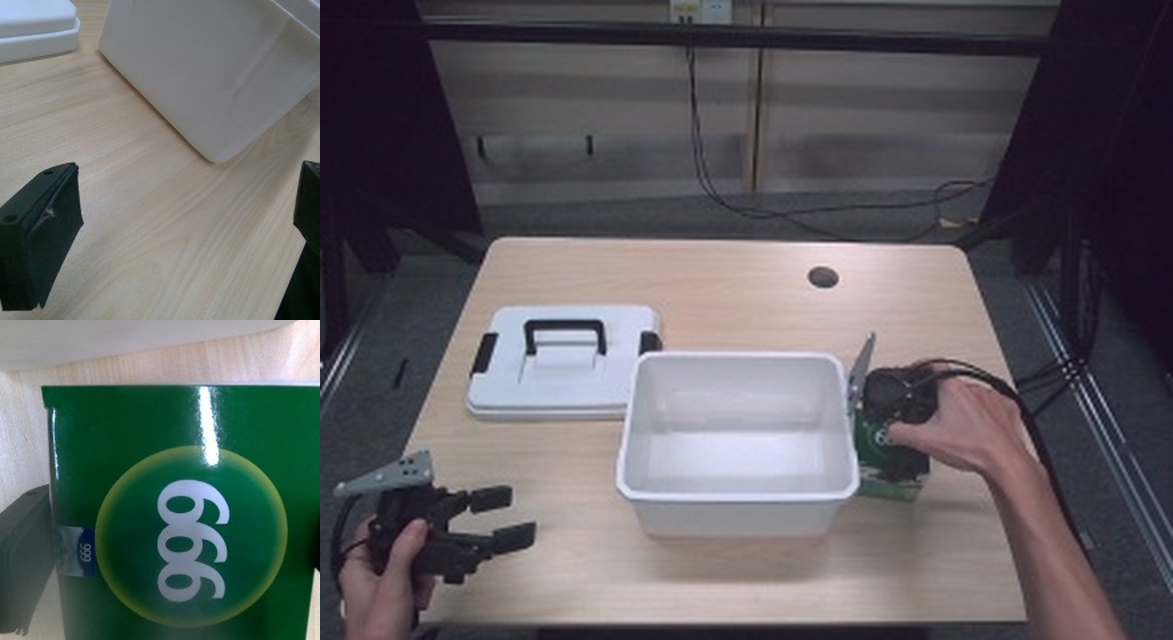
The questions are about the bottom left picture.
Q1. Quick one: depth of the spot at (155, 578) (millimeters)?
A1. 80 millimeters

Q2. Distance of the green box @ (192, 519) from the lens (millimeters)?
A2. 77 millimeters

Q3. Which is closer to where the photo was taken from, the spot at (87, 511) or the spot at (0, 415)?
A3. the spot at (87, 511)

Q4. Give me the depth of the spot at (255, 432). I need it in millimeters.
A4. 73 millimeters

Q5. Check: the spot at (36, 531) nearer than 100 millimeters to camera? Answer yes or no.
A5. yes

